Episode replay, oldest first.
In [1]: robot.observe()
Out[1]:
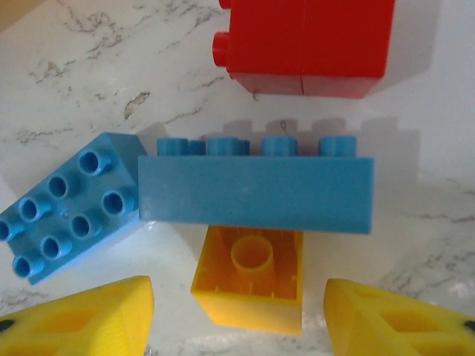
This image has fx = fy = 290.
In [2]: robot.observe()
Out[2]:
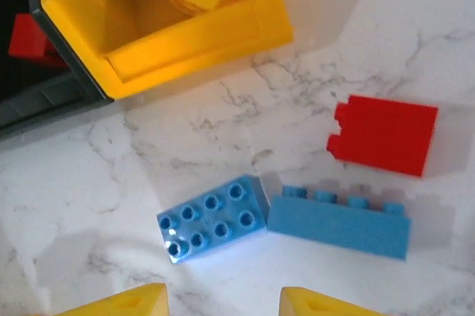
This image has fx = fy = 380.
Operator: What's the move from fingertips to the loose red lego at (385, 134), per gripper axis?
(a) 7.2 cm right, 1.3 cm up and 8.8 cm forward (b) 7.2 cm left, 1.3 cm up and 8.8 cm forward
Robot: (a) 7.2 cm right, 1.3 cm up and 8.8 cm forward
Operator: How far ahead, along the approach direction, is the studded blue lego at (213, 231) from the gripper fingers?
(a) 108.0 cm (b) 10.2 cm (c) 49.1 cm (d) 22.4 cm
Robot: (b) 10.2 cm
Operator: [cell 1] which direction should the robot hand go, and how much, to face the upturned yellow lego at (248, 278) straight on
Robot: 0.3 cm right and 0.9 cm up
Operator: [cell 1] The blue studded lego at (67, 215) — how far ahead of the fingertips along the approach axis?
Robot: 2.0 cm
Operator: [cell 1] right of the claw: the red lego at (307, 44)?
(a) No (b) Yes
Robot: (b) Yes
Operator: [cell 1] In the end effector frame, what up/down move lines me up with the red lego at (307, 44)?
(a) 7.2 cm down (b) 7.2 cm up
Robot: (b) 7.2 cm up
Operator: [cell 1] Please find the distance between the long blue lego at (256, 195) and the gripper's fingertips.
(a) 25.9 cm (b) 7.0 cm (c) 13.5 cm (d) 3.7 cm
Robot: (d) 3.7 cm
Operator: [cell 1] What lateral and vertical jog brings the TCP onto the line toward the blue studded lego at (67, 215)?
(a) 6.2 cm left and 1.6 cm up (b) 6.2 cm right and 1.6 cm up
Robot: (a) 6.2 cm left and 1.6 cm up
